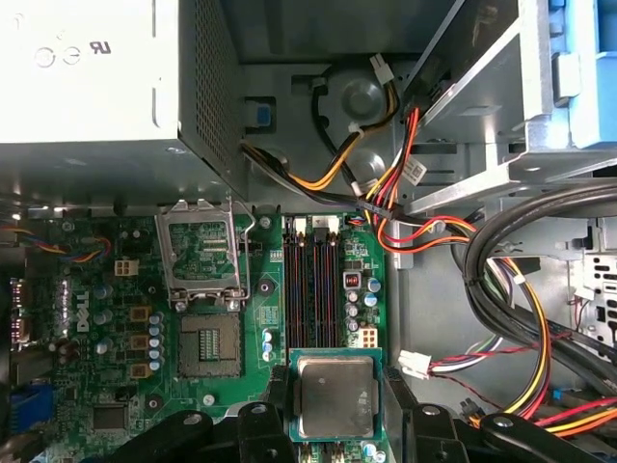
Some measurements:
Edge to edge, how wide is the open cpu socket near (207, 345)? [meters] Leave out the unit.

0.040

I'd like the distance from the camera to the green motherboard near (117, 319). [meters] Leave out the unit.

0.251

